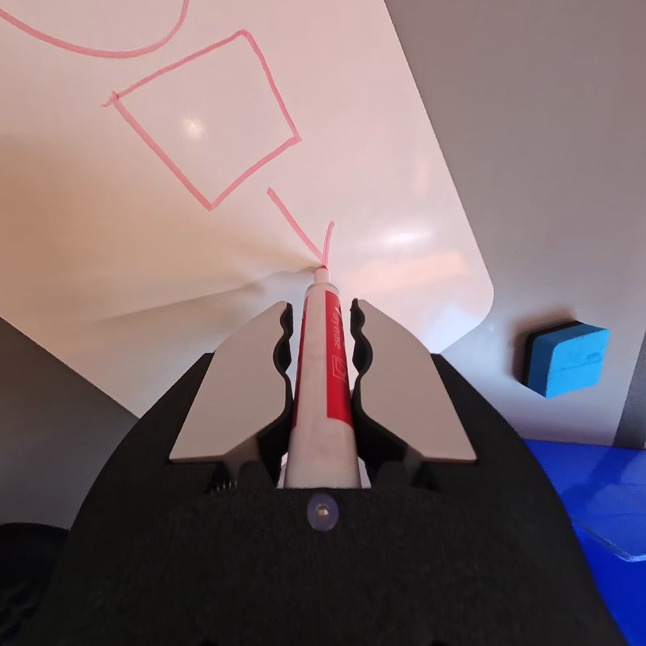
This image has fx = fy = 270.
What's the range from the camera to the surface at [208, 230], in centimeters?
13.8 cm
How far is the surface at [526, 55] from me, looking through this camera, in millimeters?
143 mm
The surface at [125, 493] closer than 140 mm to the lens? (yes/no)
yes
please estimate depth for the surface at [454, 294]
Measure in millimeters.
182 mm
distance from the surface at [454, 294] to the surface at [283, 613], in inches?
7.2 in
